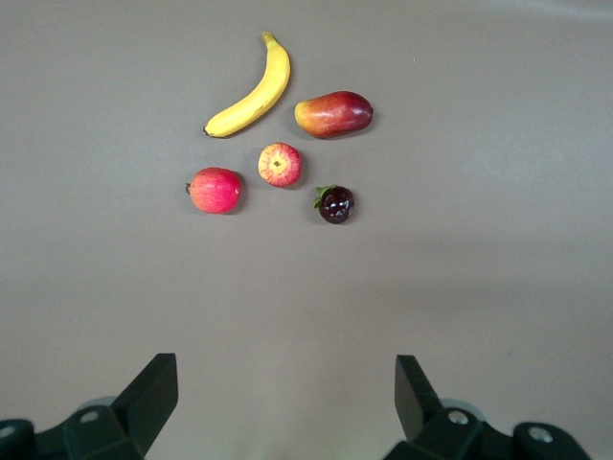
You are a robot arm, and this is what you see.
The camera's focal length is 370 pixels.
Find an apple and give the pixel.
[280, 165]
